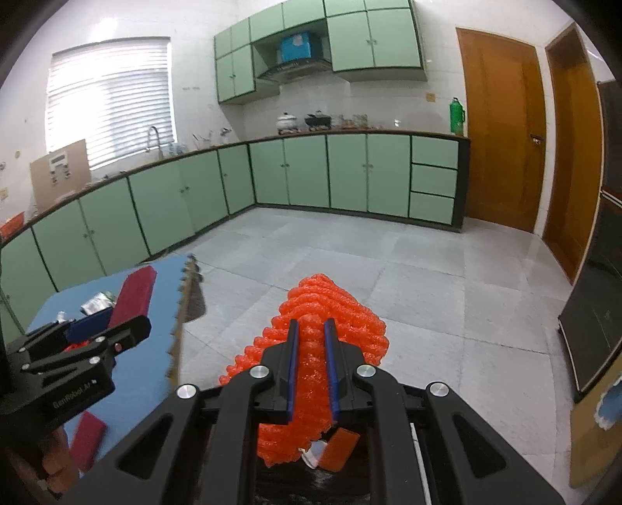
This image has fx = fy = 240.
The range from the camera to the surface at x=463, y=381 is 66.1 centimetres.
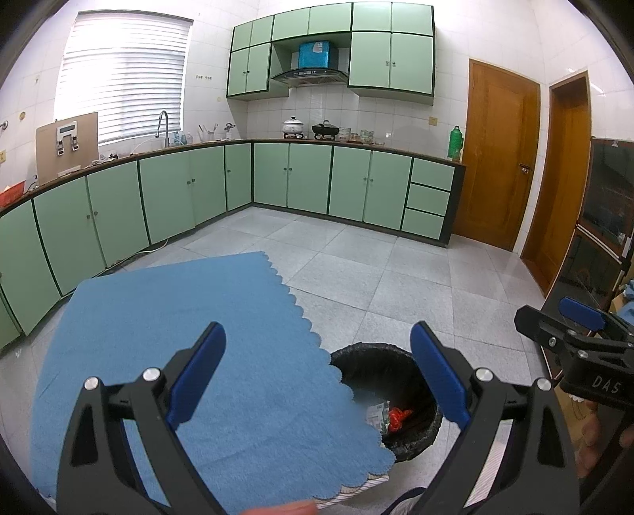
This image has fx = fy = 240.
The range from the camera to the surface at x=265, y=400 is 27.8 centimetres.
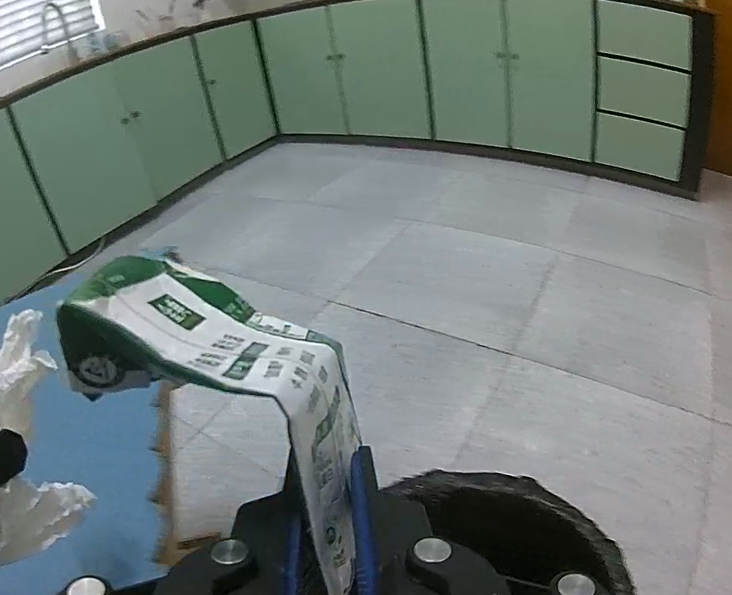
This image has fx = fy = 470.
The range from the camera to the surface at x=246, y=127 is 234.8 centimetres.
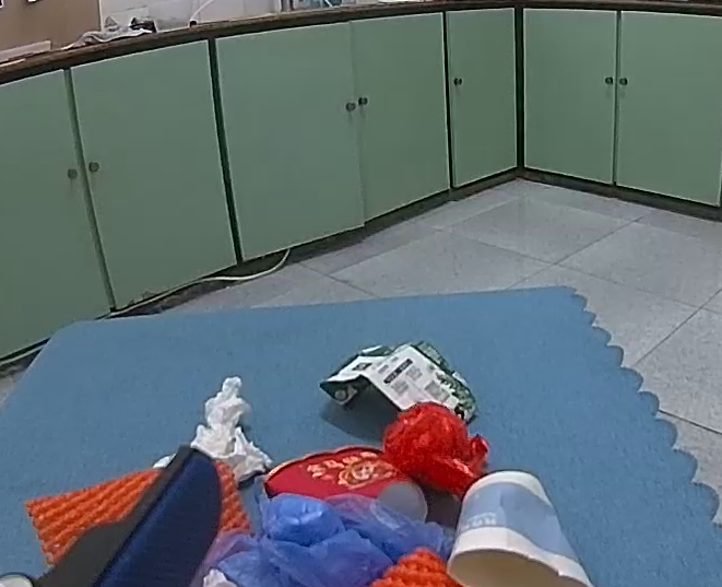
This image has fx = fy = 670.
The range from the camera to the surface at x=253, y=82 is 194.9 centimetres.
